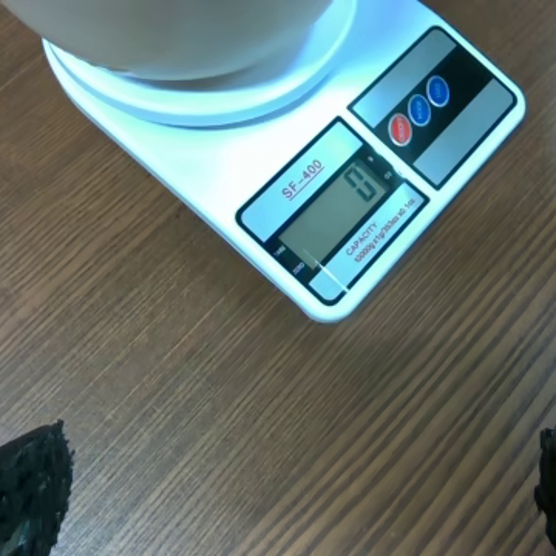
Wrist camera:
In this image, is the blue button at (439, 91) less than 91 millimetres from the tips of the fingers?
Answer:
No
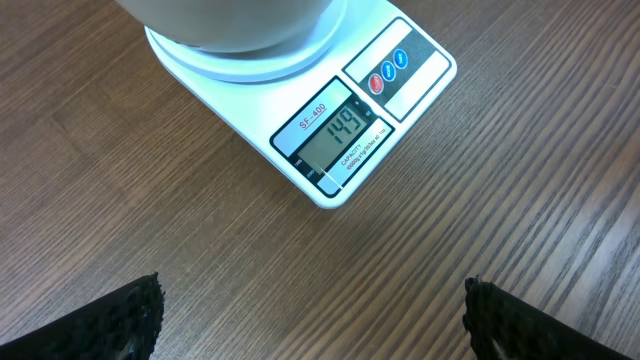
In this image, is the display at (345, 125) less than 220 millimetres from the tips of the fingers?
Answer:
Yes
